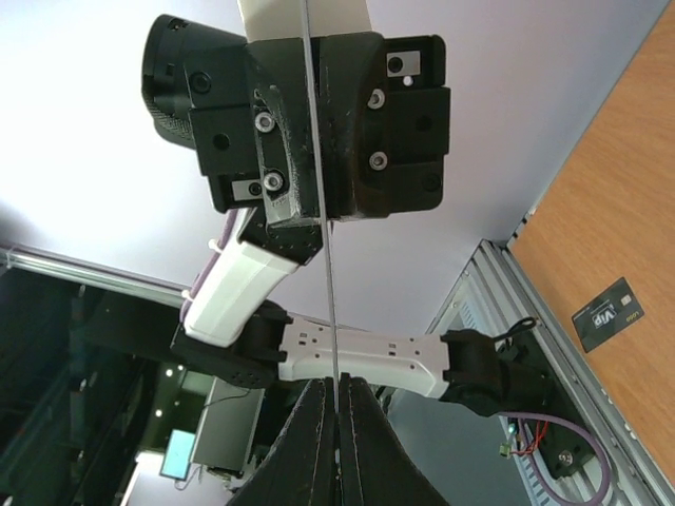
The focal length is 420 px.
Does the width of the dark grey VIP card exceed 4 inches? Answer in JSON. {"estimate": false}
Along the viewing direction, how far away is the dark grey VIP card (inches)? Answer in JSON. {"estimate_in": 18.1}
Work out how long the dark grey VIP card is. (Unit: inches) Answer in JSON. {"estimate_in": 3.1}
